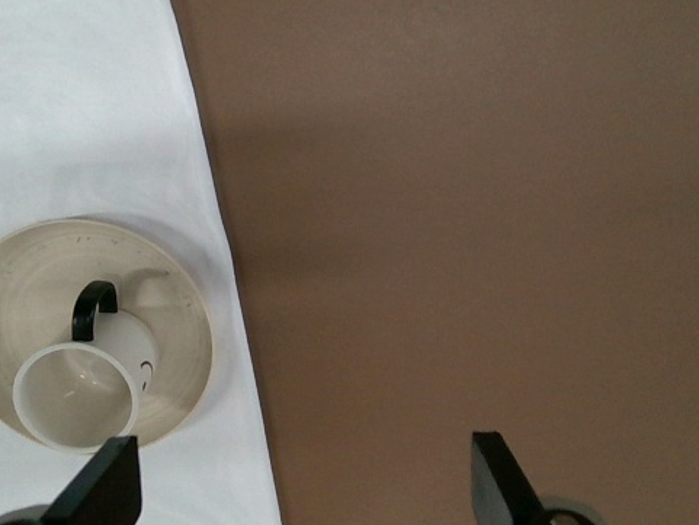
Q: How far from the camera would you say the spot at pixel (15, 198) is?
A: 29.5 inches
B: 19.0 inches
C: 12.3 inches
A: B
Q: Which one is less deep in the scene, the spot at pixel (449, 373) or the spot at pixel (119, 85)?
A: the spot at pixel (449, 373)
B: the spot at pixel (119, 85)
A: B
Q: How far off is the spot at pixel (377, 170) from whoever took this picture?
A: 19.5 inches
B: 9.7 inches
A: A
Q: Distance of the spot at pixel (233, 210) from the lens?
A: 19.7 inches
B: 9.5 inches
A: A
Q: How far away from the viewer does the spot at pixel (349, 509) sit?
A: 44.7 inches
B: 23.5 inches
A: B
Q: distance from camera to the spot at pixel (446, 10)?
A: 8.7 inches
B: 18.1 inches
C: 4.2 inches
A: B
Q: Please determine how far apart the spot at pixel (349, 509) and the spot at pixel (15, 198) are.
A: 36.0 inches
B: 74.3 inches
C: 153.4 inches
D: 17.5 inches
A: D
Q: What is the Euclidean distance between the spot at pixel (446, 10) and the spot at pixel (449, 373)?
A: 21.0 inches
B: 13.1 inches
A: B
